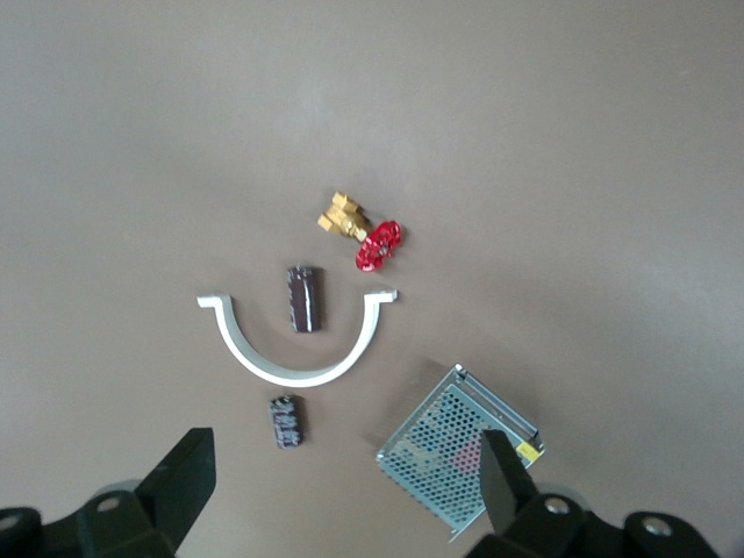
What's the z-distance of the white curved clip at pixel (x=272, y=372) from the camera? I need it in inches. Roughly is fine. Reply in plain English.
The white curved clip at pixel (x=272, y=372) sits about 18 inches away.
From this vantage point, how far off is the dark brown capacitor at pixel (x=300, y=278)? I need it in inches. Roughly is fine. Reply in plain English.
The depth is 17 inches.
Do the fingers need to come up or go down in the wrist cam's view to aim at the dark brown capacitor at pixel (x=300, y=278)? Reply in plain English.
Move the hand up.
Should the jaws be shifted right to match up with the dark brown capacitor at pixel (x=300, y=278)?
No.
